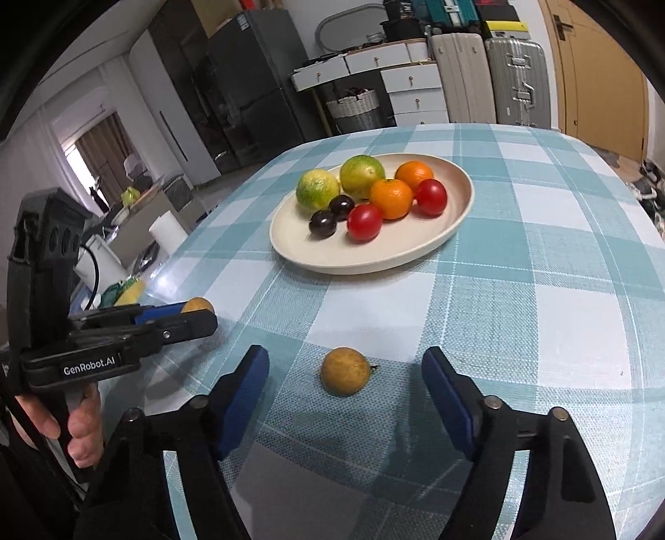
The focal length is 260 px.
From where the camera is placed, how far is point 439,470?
0.092m

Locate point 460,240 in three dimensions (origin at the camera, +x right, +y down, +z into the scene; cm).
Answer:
(9.2, -3.8, 18.7)

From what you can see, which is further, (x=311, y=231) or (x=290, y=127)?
(x=290, y=127)

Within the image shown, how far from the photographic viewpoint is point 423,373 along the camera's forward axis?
0.112 m

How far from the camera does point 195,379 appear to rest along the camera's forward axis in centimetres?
17.4

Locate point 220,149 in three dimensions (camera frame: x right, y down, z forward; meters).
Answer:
(-1.261, -1.409, 2.107)

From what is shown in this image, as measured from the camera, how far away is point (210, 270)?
281 millimetres

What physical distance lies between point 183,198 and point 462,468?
1773 mm

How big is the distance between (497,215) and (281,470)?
0.253 meters

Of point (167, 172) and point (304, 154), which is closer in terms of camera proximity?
point (304, 154)

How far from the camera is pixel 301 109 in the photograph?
152.9 centimetres

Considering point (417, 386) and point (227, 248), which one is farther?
point (227, 248)

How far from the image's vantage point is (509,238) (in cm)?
17.2

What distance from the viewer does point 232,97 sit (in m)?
1.533

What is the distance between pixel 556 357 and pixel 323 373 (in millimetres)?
134

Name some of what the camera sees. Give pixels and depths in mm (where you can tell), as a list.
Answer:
- tablecloth [520, 316]: 130 mm
- plate [374, 258]
- tomatoes [365, 222]: 200 mm

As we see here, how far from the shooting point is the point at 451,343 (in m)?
0.136

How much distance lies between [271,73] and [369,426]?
1.993 meters
